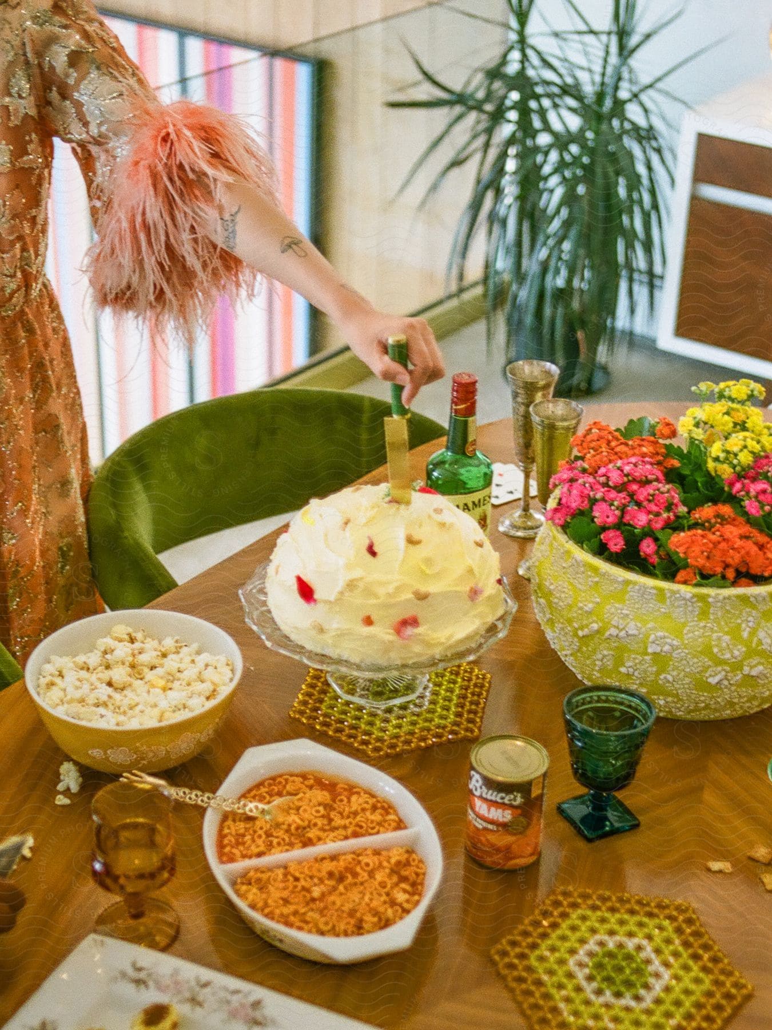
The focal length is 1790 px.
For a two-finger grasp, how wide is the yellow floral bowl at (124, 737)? 21 centimeters
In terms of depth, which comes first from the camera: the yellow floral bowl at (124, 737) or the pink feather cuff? The yellow floral bowl
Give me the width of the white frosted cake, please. 23 centimeters
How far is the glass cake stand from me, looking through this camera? 181 centimeters
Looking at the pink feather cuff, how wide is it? 27 centimeters
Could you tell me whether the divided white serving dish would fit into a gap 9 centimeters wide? No
